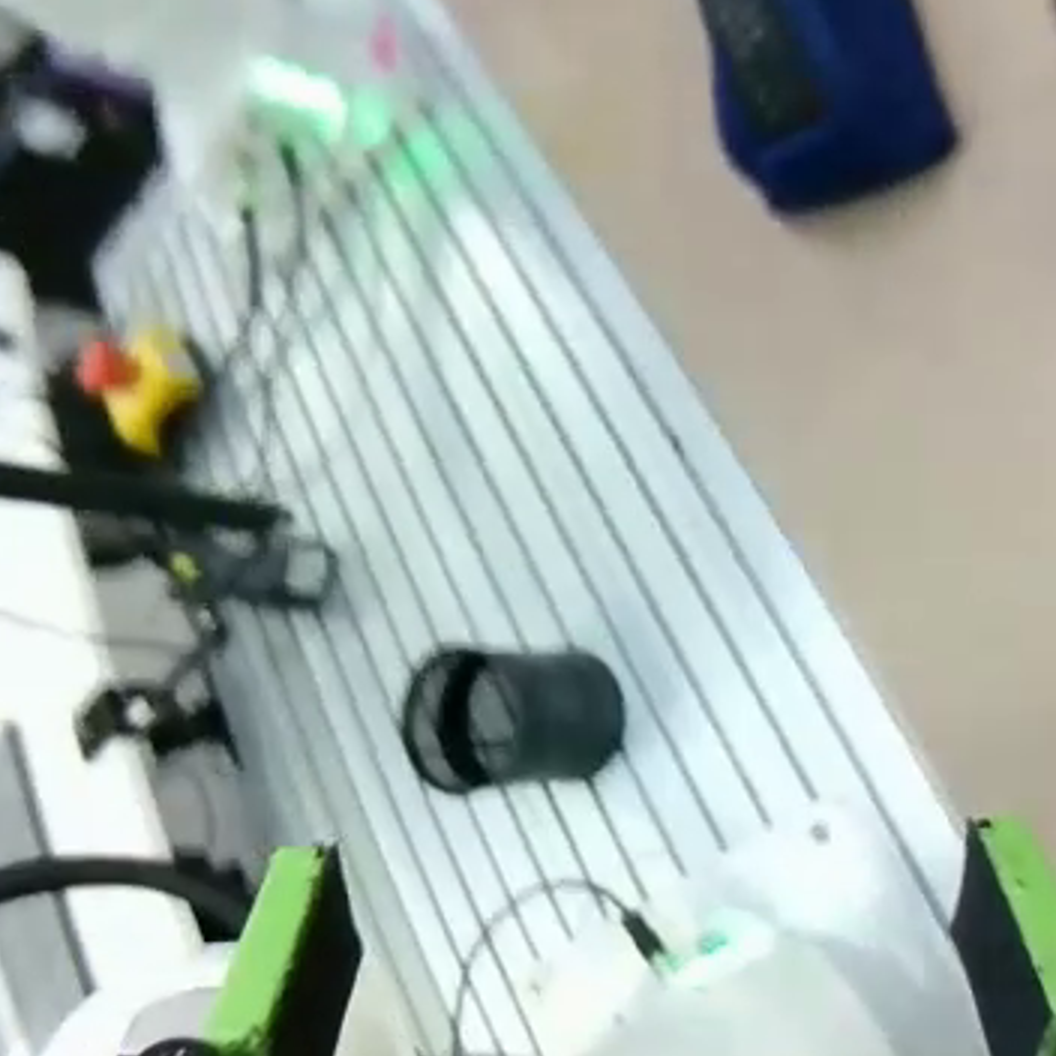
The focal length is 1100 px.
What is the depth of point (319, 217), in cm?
81.0
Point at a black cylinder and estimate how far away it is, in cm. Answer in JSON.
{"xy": [508, 712], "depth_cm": 56.6}
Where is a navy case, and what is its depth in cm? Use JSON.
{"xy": [811, 4], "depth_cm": 33.7}
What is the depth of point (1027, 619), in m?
0.358
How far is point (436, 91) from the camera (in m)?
0.751
